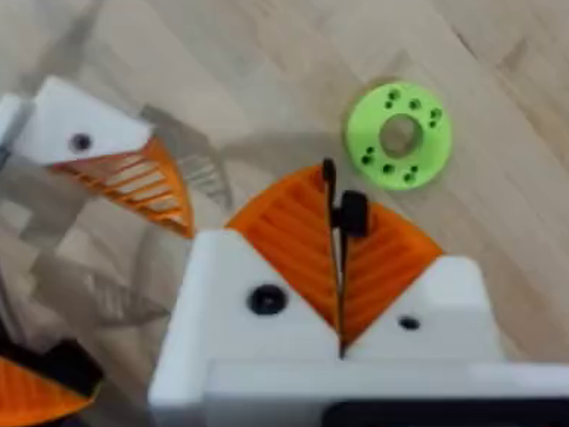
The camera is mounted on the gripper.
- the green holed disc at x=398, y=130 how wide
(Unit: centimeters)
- 8.7 cm
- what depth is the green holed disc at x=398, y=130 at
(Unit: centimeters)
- 45.6 cm
